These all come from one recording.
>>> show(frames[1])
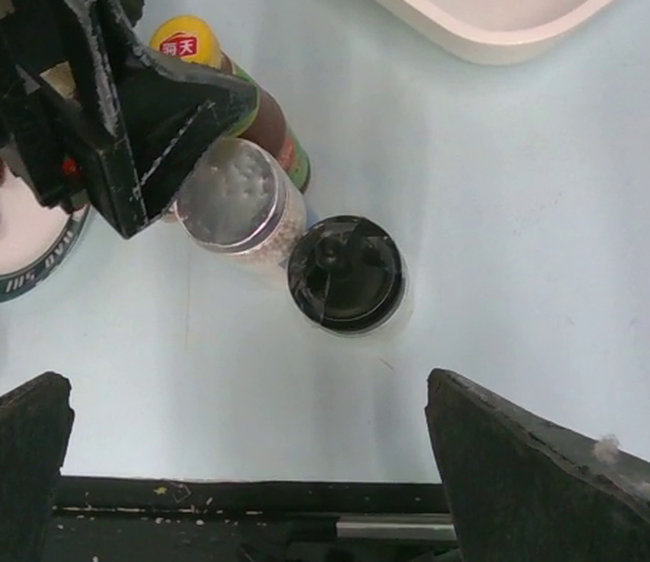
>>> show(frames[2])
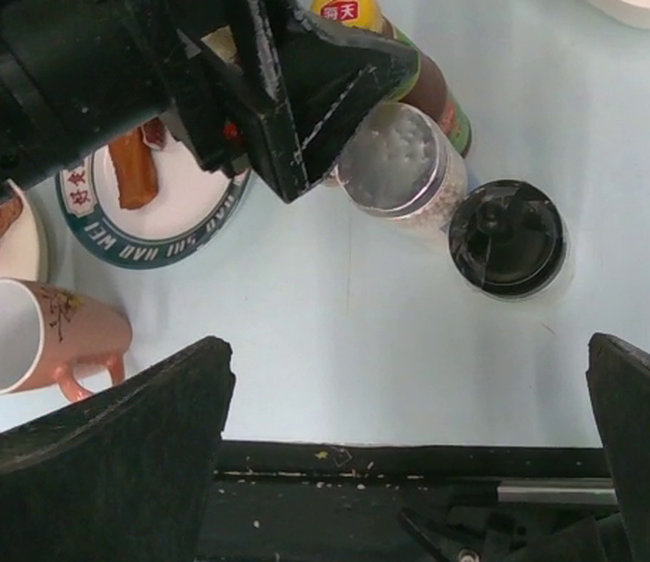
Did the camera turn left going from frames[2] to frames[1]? no
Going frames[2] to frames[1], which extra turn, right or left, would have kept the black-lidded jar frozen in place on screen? left
